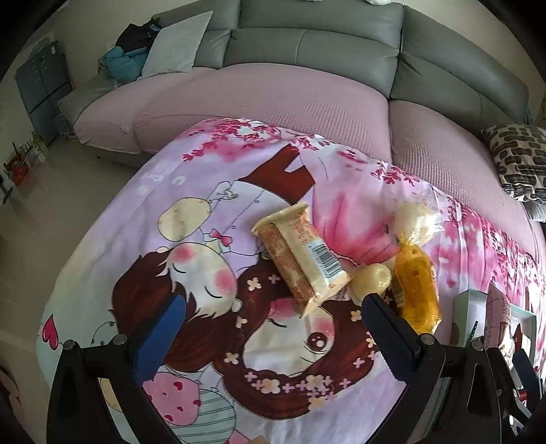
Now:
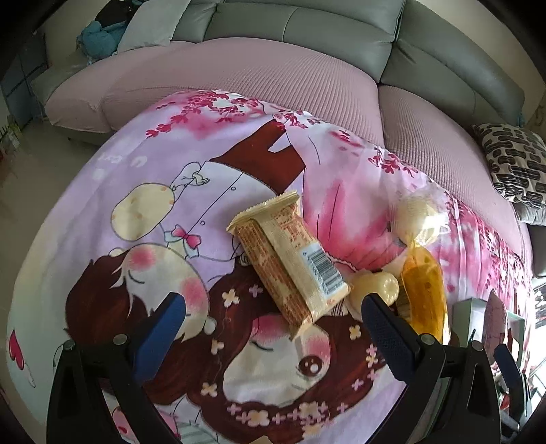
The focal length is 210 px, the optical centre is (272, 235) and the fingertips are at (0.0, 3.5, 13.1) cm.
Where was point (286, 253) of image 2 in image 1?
[296, 247]
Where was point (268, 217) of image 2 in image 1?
[282, 221]
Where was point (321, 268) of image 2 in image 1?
[323, 258]
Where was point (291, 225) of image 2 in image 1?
[300, 226]
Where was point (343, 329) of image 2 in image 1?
[345, 312]
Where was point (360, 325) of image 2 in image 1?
[361, 311]
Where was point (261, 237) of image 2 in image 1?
[278, 236]
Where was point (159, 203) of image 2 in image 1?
[198, 213]
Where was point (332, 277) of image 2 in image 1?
[332, 265]
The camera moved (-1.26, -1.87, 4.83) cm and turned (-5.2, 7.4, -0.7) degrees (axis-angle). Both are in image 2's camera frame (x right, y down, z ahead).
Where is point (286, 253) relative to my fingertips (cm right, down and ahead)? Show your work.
Match in image 1: (296, 247)
Lens distortion: small
Without the rotation = (296, 247) rotated by (5.2, -7.4, 0.7) degrees = (269, 228)
Shift in y = 228 − 253 = -25 px
Pixels from centre = 228 − 235 = -7 px
Depth = (focal length × move down − pixels from centre × move ahead) ÷ shift = (210 × (-1.87) − (-7) × 4.83) ÷ (-25) = (-392.7 − (-33.81)) ÷ (-25) = -358.89 ÷ (-25) = 14.4 cm
Right of the camera = (x − centre x) × depth ÷ focal length = (286 − 272) × 14.4 ÷ 210 = 1.0 cm
Down from the camera = (y − centre y) × depth ÷ focal length = (253 − 235) × 14.4 ÷ 210 = 1.2 cm
Offset = (right, down, depth) − fingertips = (1.0, 1.2, 14.4) − (0.0, 3.5, 13.1) = (1.0, -2.3, 1.3) cm
Between the fingers? no
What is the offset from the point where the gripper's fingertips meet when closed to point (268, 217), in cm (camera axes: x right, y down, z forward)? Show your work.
Match in image 1: (282, 221)
Lens distortion: small
Without the rotation = (282, 221) rotated by (5.2, -7.4, 0.7) degrees = (255, 202)
Shift in y = 202 − 217 = -15 px
Pixels from centre = 202 − 235 = -33 px
Depth = (focal length × move down − pixels from centre × move ahead) ÷ shift = (210 × (-1.87) − (-33) × 4.83) ÷ (-15) = (-392.7 − (-159.39)) ÷ (-15) = -233.31 ÷ (-15) = 15.6 cm
Right of the camera = (x − centre x) × depth ÷ focal length = (268 − 272) × 15.6 ÷ 210 = -0.3 cm
Down from the camera = (y − centre y) × depth ÷ focal length = (217 − 235) × 15.6 ÷ 210 = -1.3 cm
Offset = (right, down, depth) − fingertips = (-0.3, -1.3, 15.6) − (0.0, 3.5, 13.1) = (-0.3, -4.8, 2.5) cm
Between the fingers? no
